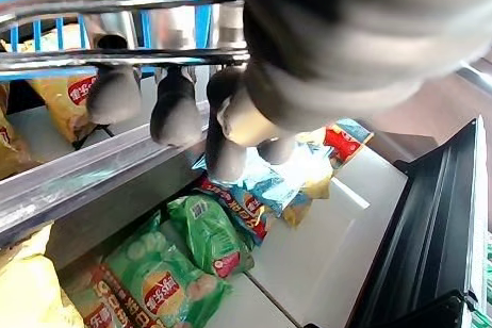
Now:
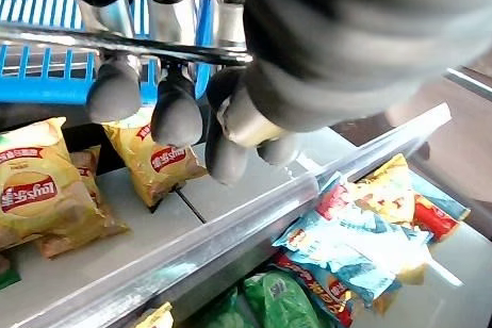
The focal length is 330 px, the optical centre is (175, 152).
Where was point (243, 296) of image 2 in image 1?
[169, 220]
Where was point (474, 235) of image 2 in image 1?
[378, 160]
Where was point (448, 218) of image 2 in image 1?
[354, 141]
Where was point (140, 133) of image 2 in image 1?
hidden
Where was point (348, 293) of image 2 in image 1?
[262, 208]
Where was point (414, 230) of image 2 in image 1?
[318, 146]
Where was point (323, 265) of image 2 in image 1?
[240, 184]
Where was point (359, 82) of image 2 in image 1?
on the gripper
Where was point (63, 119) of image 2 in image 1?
out of view
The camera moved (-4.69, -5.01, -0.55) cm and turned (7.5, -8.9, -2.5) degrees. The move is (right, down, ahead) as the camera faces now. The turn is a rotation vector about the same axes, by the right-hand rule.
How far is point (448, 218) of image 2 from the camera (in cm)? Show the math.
Match in image 1: (354, 141)
Lens distortion: small
With the camera's turn undone = (354, 141) rotated by (-7.5, 8.9, 2.5) degrees = (428, 195)
Parallax in y = 195 − 218 = -23 px
Pixels from centre = 195 − 152 = 43 px
Depth = (focal length × move down − pixels from centre × move ahead) ÷ parallax = (330 × (-5.01) − 43 × (-0.55)) ÷ (-23) = (-1653.3 − (-23.65)) ÷ (-23) = -1629.65 ÷ (-23) = 70.9 cm
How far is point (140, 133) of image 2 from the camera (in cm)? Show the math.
Match in image 1: hidden, so can't triangulate
Estimated depth ≈ 64.0 cm
